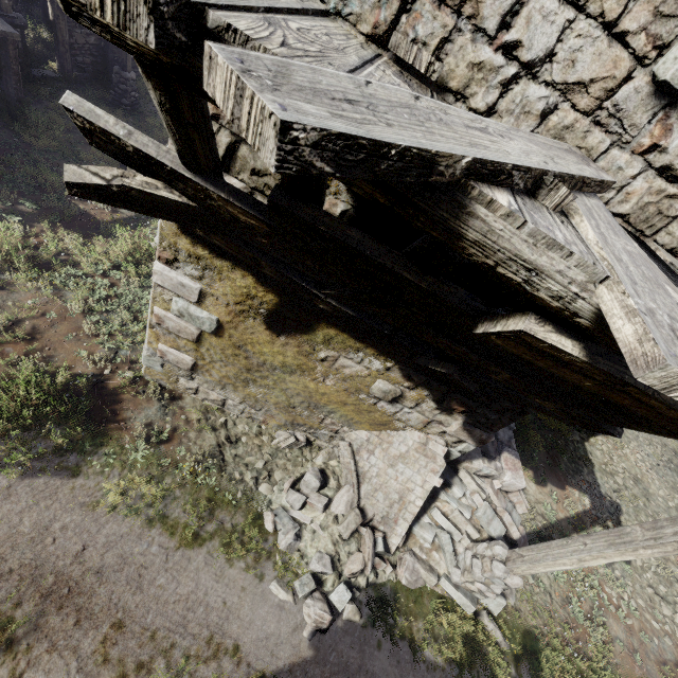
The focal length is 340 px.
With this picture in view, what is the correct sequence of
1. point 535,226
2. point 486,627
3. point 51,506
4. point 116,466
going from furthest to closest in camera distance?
point 486,627, point 116,466, point 51,506, point 535,226

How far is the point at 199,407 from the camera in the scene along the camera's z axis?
6.78m

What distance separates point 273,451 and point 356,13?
21.4 feet

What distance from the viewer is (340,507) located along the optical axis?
6160mm

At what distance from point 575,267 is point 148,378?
23.4 ft

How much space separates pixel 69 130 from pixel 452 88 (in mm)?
13603

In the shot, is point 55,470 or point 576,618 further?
point 576,618

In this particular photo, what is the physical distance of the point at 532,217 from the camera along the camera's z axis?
5.14 feet

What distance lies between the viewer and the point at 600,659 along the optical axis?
6.53 metres

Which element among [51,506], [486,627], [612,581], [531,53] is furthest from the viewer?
[612,581]

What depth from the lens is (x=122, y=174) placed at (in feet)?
8.68

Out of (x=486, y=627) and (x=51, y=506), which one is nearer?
(x=51, y=506)

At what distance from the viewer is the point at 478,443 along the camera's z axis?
5.94m

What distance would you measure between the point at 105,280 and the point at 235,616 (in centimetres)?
722

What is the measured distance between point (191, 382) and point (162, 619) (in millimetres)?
3547

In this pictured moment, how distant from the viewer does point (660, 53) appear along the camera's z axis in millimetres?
2447

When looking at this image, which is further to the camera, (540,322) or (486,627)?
(486,627)

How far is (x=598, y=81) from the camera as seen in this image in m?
2.61

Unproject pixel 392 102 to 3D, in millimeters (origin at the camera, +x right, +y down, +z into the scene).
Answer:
(204, -904, 1294)

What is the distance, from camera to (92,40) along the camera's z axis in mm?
12766

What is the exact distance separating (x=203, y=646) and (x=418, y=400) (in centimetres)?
451

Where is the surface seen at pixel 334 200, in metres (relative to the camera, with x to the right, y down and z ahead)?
(-0.05, -1.48, 3.62)

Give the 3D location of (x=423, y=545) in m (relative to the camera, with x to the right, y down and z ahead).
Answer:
(1.61, 3.95, 6.50)
